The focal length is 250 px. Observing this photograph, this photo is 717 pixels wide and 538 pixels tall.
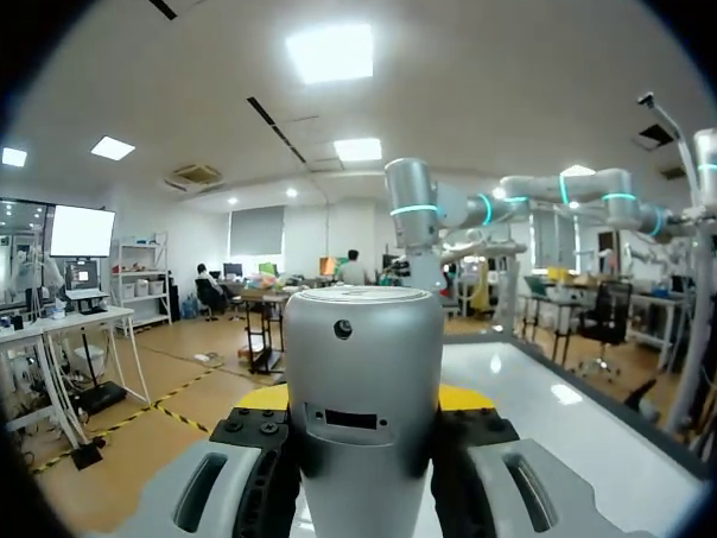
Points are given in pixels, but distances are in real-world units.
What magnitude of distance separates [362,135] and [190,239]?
4.096 meters

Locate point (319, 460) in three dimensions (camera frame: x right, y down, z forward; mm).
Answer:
(-13, 62, 64)

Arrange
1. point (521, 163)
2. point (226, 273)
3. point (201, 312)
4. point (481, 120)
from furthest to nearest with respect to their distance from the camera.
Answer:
point (226, 273) > point (201, 312) > point (521, 163) > point (481, 120)

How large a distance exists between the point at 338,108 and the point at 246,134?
3.892 ft

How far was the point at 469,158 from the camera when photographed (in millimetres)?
3294

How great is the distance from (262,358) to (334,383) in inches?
101.86

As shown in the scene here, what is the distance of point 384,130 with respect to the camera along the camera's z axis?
271.0cm

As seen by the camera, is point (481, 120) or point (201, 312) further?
point (201, 312)

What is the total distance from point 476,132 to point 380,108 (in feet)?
4.064

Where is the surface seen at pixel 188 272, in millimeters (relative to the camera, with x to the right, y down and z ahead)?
(-3591, 40, 4427)

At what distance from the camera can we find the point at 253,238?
5078mm

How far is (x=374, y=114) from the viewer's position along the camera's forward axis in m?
2.373

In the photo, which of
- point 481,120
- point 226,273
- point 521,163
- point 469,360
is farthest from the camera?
point 226,273

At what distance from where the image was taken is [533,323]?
233.6 cm

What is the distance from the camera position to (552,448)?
0.190m

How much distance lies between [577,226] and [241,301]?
18.665 feet

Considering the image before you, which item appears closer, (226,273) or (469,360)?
(469,360)

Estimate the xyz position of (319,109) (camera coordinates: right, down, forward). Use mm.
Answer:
(-418, -1668, 2237)

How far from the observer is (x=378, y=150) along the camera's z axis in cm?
321.6

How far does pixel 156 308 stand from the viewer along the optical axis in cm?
360.3

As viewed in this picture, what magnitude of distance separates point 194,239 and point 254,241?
4.623 ft

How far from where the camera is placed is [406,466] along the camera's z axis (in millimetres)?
63

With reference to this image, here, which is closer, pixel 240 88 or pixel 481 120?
pixel 240 88
